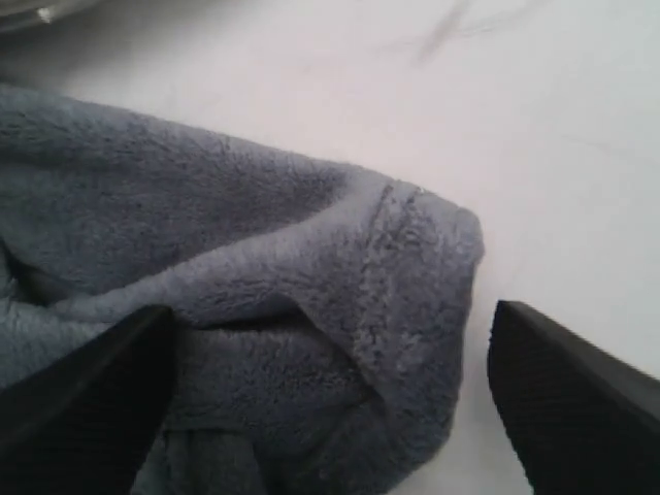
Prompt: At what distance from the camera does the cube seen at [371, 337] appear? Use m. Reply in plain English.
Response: The camera can't see the cube from here.

Prompt: white worktop visible? Answer yes or no.
Response: Yes.

